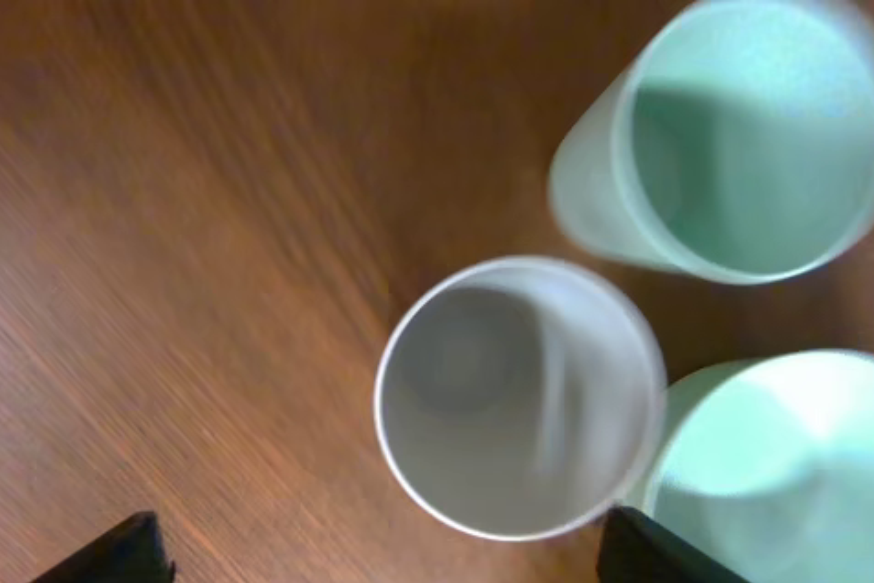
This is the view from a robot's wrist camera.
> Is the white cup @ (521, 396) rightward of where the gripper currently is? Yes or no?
yes
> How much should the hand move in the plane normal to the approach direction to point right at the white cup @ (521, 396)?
5.5 centimetres to the right, 6.0 centimetres down
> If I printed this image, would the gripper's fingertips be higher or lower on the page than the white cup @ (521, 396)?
lower
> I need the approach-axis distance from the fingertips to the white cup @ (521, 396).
13.9 centimetres
